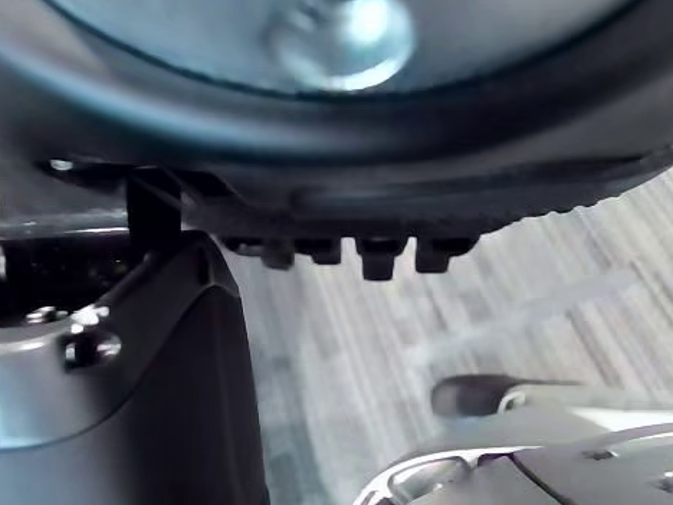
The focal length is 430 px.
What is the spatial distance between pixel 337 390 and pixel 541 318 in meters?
0.287

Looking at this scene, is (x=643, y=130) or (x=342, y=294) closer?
(x=643, y=130)

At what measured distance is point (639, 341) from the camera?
1.772 feet

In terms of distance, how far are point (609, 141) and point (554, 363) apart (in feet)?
1.808

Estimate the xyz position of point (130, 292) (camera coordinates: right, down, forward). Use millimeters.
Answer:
(-24, 5, 49)

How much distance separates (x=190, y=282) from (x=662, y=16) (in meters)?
0.066

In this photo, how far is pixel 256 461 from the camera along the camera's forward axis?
0.248 feet

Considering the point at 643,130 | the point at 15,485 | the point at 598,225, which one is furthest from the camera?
the point at 598,225

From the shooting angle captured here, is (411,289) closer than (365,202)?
No

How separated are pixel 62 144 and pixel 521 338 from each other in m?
0.593

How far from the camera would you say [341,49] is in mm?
52

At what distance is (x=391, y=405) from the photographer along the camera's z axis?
0.580 metres

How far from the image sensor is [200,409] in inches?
2.34

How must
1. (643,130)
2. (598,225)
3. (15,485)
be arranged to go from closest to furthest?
(15,485) < (643,130) < (598,225)

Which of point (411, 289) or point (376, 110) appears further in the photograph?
point (411, 289)

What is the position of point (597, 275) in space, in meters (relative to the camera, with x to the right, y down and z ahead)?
(0.332, 0.031, 0.580)

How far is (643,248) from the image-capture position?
580mm

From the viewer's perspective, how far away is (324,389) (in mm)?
620

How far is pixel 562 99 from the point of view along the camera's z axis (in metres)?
0.059

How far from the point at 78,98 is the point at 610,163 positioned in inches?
2.96

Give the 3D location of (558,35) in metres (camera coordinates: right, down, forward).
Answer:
(0.026, -0.025, 0.054)

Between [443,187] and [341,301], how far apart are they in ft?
1.960

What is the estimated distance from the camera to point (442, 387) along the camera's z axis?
1.726 feet
